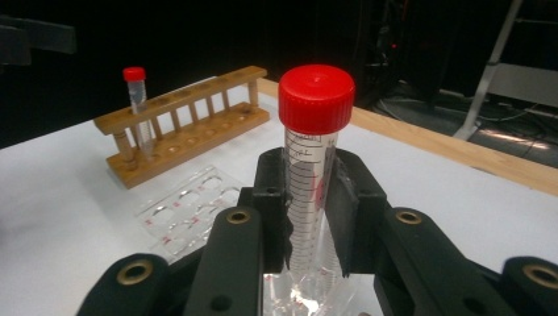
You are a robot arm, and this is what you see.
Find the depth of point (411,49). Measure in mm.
1874 mm.
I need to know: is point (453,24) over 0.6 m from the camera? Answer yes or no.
Yes.
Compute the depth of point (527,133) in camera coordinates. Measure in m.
1.528 m.
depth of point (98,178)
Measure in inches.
14.6 in.
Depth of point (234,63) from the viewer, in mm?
1511 mm.
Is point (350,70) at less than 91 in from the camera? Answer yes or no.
Yes.
